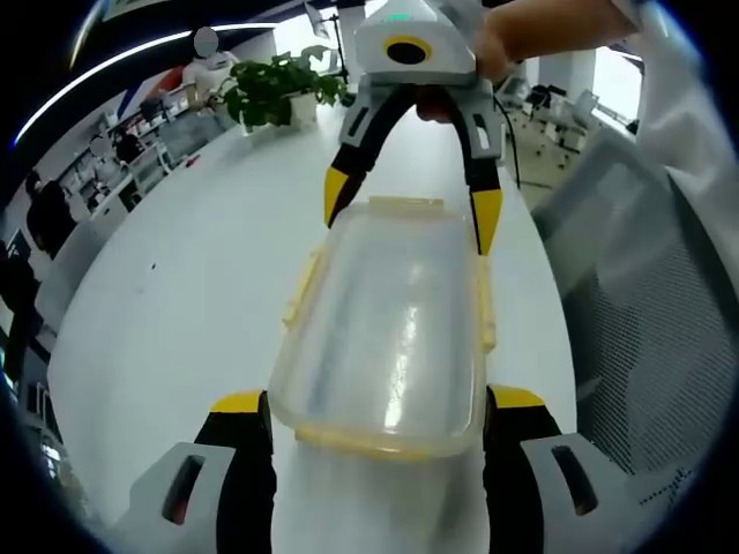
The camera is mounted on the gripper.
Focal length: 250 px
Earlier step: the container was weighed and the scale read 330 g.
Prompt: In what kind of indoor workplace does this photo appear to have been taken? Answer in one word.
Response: Office

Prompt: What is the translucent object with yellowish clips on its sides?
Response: It is a plastic food storage container.

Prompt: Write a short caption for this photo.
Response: Two grippers with yellow-tipped fingers hold a clear plastic box from opposite ends.

Prompt: How far from the potted plant @ column 277, row 92 is the spot @ column 174, row 289 in mm? Roughly is fine.
Response: 561 millimeters

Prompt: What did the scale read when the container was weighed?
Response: 330 g

Prompt: Where along the depth axis is pixel column 542, row 442, counting from the camera in mm? Roughly is fine.
Response: 64 millimeters

Prompt: Straight-line distance, pixel column 273, row 353 to pixel column 268, row 372 in mm? Roughly is fine.
Response: 18 millimeters

